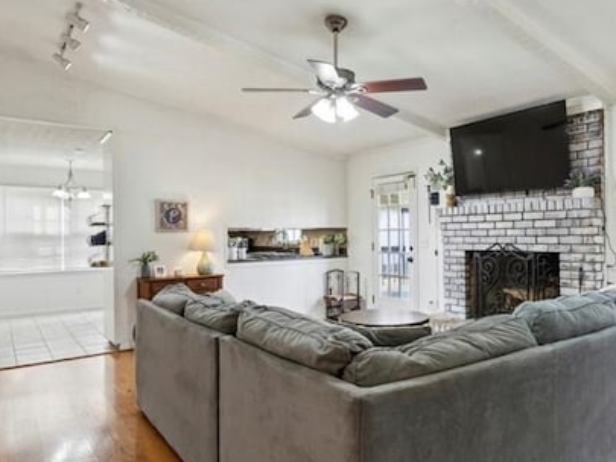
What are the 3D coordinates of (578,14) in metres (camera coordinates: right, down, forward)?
(1.80, -1.44, 3.02)

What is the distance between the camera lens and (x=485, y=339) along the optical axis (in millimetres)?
1738

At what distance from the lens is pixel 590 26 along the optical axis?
3.13 meters

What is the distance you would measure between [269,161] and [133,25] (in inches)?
113

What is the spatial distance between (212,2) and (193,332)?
2476mm

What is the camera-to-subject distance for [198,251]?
615 cm

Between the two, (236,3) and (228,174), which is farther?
(228,174)

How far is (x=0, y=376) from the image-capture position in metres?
4.64

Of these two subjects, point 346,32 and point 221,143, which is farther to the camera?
point 221,143

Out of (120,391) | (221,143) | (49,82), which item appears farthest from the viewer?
(221,143)

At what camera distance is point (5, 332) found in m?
6.74

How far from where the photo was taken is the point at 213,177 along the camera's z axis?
634 cm

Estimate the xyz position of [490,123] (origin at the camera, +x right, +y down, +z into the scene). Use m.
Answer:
(1.92, -1.13, 4.83)

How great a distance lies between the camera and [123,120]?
572 cm

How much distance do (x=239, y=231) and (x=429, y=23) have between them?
163 inches

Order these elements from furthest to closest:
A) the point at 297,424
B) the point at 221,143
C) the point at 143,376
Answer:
the point at 221,143 → the point at 143,376 → the point at 297,424

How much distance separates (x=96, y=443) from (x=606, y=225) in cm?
429

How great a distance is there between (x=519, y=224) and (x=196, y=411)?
3.67m

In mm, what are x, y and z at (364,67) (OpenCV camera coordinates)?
(519, -1473, 4282)

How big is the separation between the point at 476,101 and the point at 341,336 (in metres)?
3.84

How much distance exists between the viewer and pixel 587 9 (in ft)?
9.70

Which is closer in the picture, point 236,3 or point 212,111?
point 236,3

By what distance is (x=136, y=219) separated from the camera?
5808 mm
